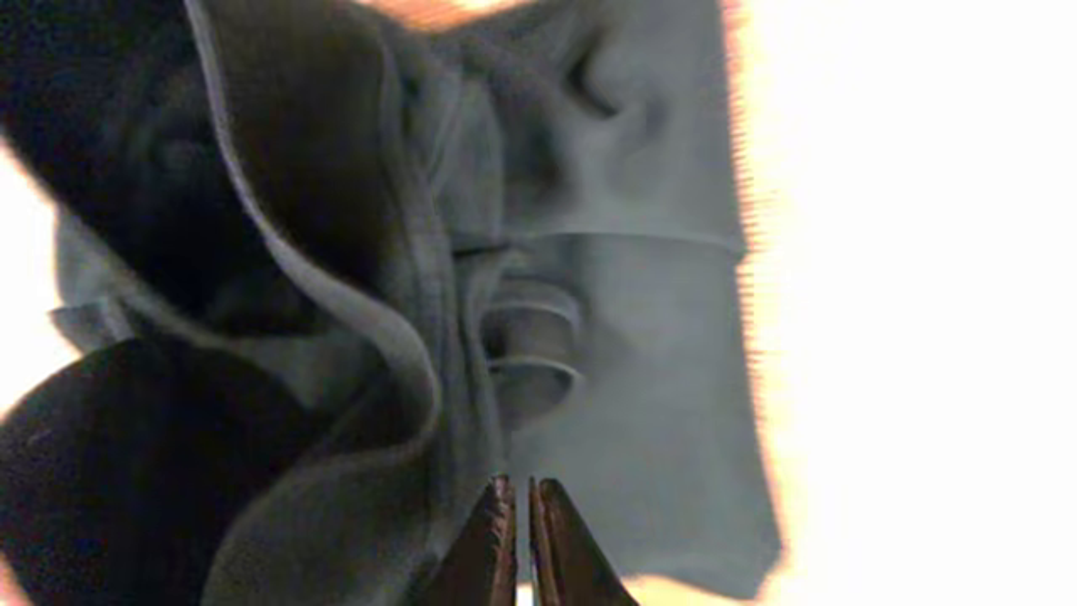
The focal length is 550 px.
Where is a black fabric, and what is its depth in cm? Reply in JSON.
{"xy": [401, 212], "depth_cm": 14.3}
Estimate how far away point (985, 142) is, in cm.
14.0
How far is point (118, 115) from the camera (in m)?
0.157
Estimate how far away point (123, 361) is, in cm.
15.3
